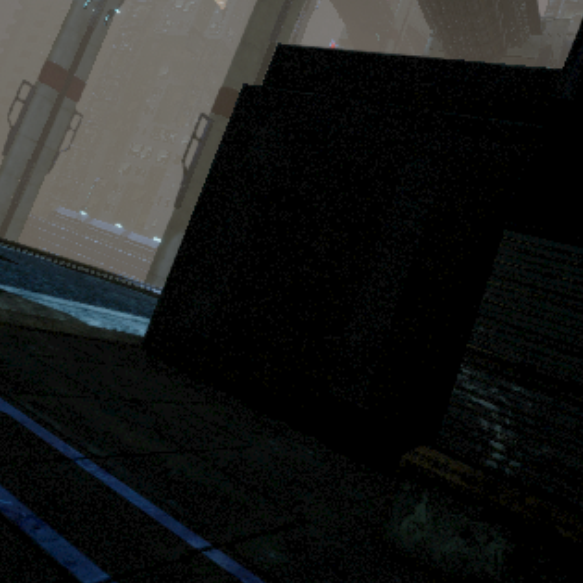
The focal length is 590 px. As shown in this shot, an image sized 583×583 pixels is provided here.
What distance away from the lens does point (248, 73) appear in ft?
68.2

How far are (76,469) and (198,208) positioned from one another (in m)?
2.08

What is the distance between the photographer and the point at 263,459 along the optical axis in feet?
7.05

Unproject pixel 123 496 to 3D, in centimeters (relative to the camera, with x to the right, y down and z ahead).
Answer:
(-38, 45, 138)

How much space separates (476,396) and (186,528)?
2.96 feet

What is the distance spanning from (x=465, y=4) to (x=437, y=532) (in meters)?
28.6

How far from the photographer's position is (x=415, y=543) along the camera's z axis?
1743 mm

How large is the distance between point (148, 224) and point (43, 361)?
7732cm

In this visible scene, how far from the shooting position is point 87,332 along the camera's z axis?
3176 millimetres

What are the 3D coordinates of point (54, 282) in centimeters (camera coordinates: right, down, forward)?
(-211, -10, 515)

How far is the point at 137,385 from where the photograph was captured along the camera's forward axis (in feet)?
8.19

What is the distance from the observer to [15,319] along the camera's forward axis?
2758mm

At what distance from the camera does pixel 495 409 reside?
176cm

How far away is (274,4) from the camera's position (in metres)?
20.9

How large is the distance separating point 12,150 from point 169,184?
5220 centimetres

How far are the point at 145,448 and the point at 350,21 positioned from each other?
202ft

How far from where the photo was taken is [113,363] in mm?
2744

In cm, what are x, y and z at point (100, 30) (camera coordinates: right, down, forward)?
(-927, -1263, 2680)
